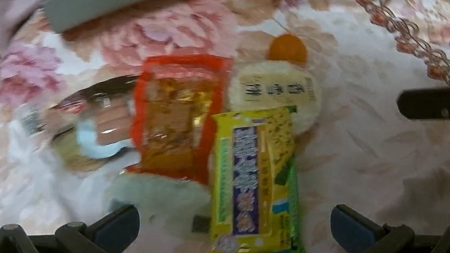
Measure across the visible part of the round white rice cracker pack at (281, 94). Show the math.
True size ≈ 7.2 cm
Opposite edges: (232, 75), (320, 109)
Apparent size = sqrt((320 - 232)^2 + (109 - 75)^2) = 94 px
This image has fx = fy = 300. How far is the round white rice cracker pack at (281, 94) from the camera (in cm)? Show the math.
Depth = focal length * true size / apparent size = 300 * 7.2 / 94 = 23.0 cm
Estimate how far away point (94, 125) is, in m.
0.207
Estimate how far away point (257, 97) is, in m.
0.215
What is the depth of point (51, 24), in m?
0.225
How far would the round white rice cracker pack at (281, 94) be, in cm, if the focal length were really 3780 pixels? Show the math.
Depth = focal length * true size / apparent size = 3780 * 7.2 / 94 = 289.5 cm
